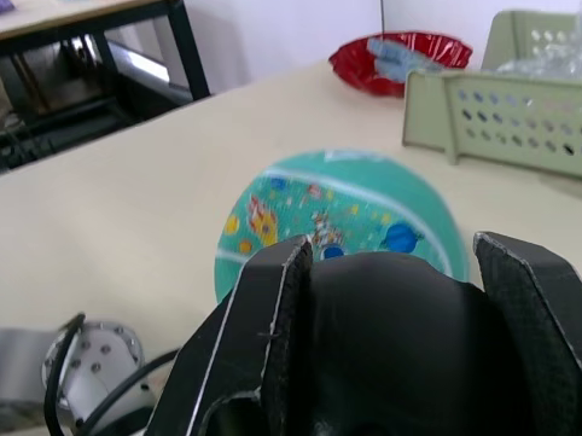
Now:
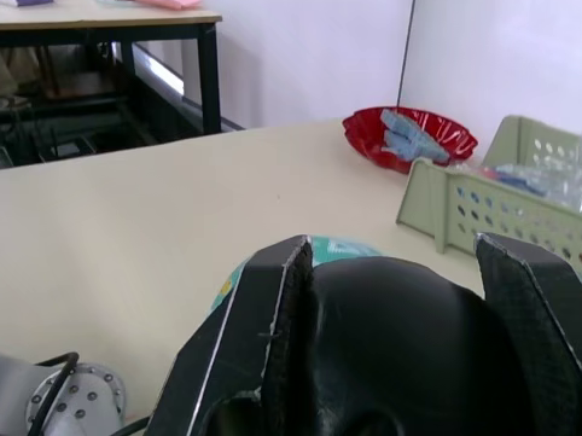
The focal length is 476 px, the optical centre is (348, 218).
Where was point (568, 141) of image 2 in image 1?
[567, 24]
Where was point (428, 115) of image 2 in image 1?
[415, 35]
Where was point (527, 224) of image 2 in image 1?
[538, 111]
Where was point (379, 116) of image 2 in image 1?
[365, 47]
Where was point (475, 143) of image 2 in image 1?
[469, 51]
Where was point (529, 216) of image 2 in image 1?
[539, 104]
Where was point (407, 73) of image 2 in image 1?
out of view
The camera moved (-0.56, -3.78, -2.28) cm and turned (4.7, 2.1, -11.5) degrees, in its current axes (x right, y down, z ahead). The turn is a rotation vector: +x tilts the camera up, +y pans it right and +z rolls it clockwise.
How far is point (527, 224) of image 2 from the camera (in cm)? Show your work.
In image 1: (538, 111)
Lens distortion: small
Without the rotation = (538, 111) rotated by (-4.7, -2.1, 11.5) degrees = (529, 189)
Parallax in y = 189 - 224 = -35 px
Pixels from centre = 189 - 218 = -29 px
Depth = (focal length * move down - pixels from centre * move ahead) / parallax = (476 * (-3.78) - (-29) * (-2.28)) / (-35) = (-1799.28 - 66.12) / (-35) = -1865.4 / (-35) = 53.3 cm
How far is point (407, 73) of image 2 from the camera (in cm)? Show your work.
In image 1: out of view, so can't triangulate
Estimated depth: about 108.5 cm
